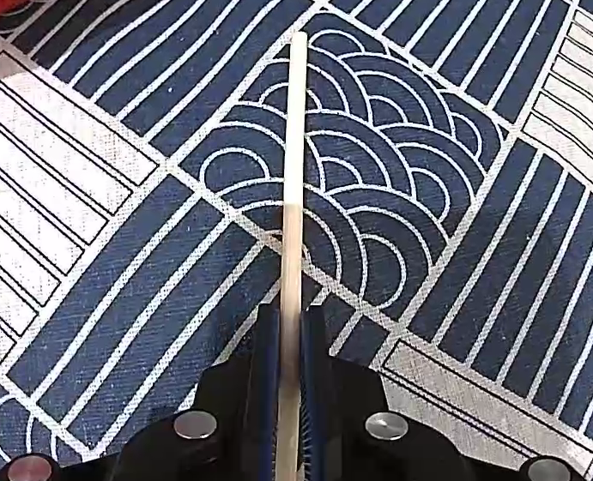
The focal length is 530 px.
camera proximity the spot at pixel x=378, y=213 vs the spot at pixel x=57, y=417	spot at pixel x=57, y=417
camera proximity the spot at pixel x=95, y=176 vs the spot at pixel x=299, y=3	spot at pixel x=95, y=176
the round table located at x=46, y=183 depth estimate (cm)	13.7
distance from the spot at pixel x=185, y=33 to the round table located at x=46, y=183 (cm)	6.3
